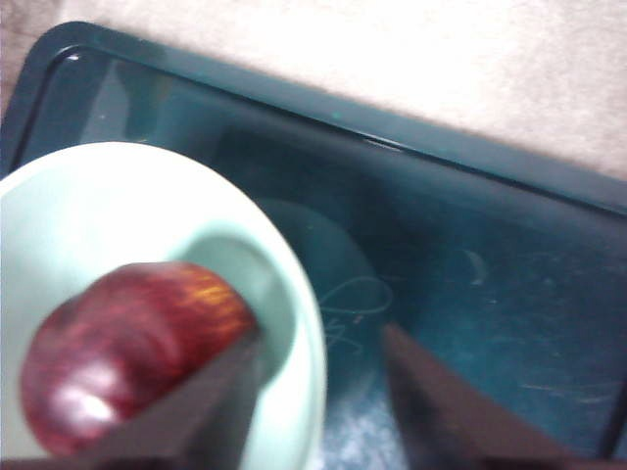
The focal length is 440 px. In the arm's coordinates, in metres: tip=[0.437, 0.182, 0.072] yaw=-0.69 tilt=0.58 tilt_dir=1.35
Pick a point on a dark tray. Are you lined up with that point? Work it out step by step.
Dark tray: at (488, 245)
Going straight down, the gripper lands at: (324, 339)
Error right in the picture ≈ 0.045 m
Error up in the picture ≈ 0.030 m
Picture right, in the arm's axes = (cos(yaw), sin(yaw)) = (cos(-0.69), sin(-0.69)) = (0.771, -0.637)
Picture up, in the arm's axes = (-sin(yaw), cos(yaw)) = (0.637, 0.771)
Move = error right · picture right + error up · picture up = 0.045 · (0.771, -0.637) + 0.030 · (0.637, 0.771) = (0.054, -0.006) m
New position = tip + move = (0.437, 0.182) + (0.054, -0.006) = (0.491, 0.176) m
Length of the move = √(0.054² + (-0.006)²) = 0.054 m
Lined up (within 0.02 m)? 0.054 ≥ 0.02, so no
